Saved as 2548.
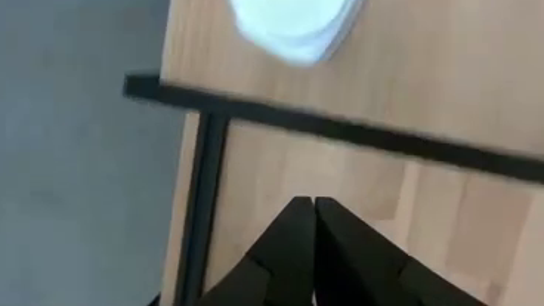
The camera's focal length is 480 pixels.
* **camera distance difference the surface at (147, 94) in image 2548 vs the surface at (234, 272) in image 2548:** 159 millimeters
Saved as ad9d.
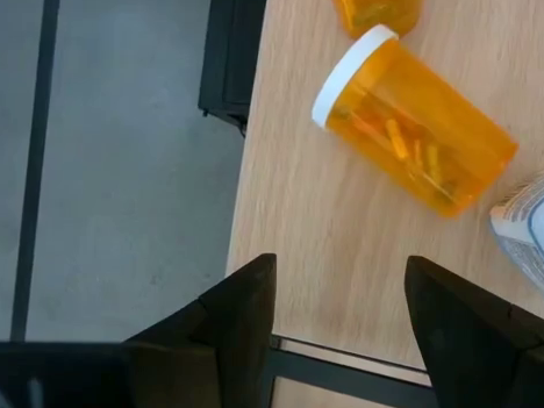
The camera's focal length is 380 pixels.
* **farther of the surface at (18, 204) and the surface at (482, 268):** the surface at (18, 204)
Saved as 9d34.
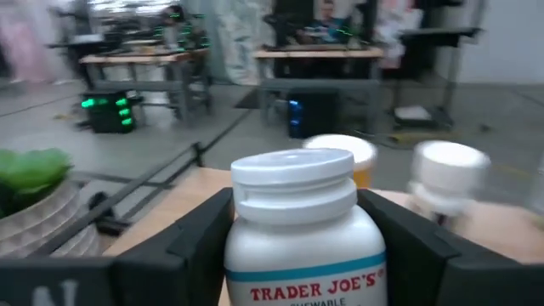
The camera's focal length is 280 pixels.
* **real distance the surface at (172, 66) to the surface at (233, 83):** 1491 millimeters
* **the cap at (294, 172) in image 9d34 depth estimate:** 73 millimeters
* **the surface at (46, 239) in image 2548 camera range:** 1556 millimeters
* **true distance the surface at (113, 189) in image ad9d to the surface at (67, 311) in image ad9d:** 523 millimeters
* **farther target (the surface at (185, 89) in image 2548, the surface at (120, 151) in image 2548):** the surface at (120, 151) in image 2548
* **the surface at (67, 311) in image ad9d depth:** 1556 millimeters
